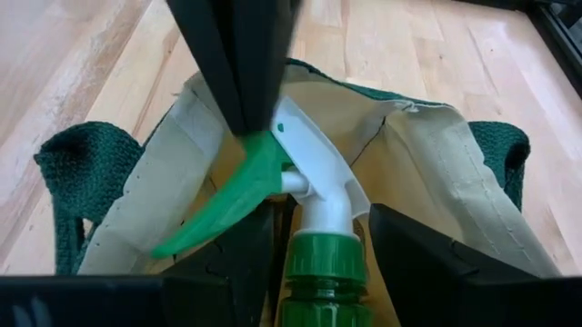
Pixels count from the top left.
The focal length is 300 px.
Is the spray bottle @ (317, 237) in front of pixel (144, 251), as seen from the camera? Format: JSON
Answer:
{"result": false}
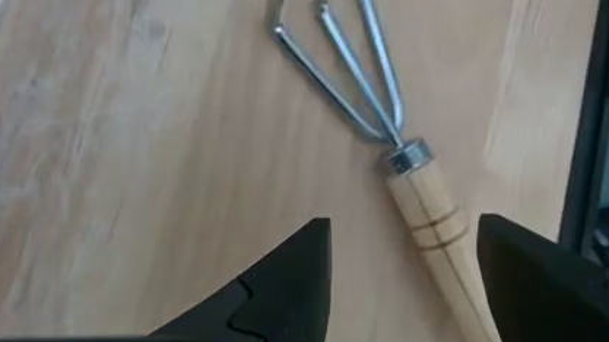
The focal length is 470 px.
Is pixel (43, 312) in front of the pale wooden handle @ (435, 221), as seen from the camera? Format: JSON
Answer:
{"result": true}
